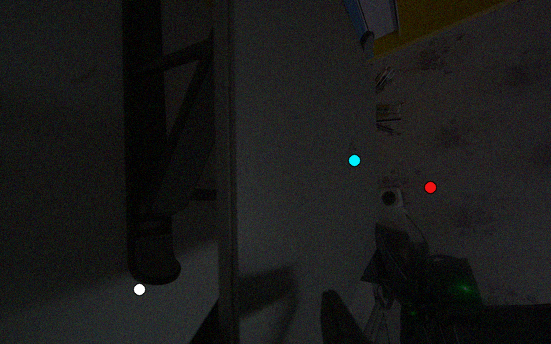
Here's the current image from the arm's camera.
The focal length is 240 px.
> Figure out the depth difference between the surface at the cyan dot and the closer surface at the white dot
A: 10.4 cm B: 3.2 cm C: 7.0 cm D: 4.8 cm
D
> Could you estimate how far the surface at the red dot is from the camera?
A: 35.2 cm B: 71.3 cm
B
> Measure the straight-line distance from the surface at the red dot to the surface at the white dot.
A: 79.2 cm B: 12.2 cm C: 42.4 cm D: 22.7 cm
A
